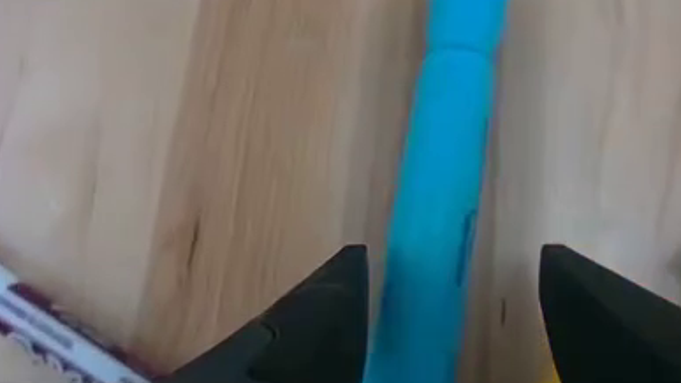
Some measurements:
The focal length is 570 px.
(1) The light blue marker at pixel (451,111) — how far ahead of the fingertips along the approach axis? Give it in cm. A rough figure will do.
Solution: 2 centimeters ahead.
